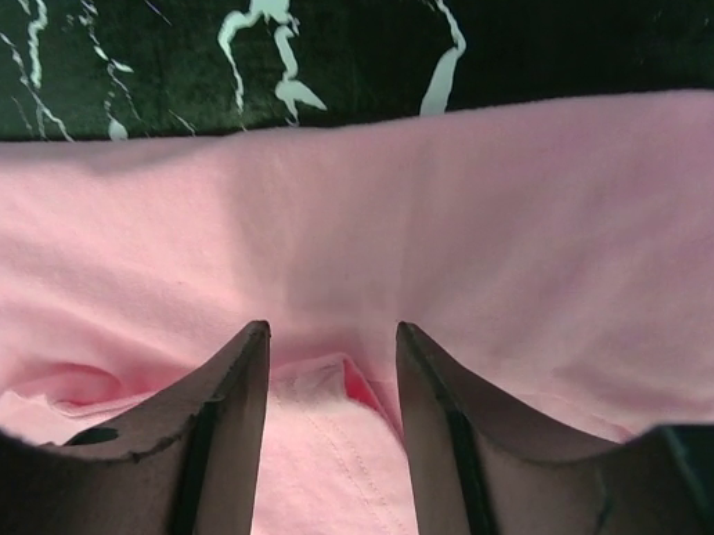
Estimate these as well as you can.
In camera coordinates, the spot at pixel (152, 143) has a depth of 6 inches.
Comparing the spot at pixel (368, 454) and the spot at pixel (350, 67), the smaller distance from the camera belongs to the spot at pixel (350, 67).
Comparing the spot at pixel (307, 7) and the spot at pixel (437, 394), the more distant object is the spot at pixel (307, 7).
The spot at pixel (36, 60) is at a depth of 6 inches.
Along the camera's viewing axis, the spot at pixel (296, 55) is 5 inches out.
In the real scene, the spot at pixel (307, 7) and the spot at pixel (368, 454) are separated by 5 inches, point to point.
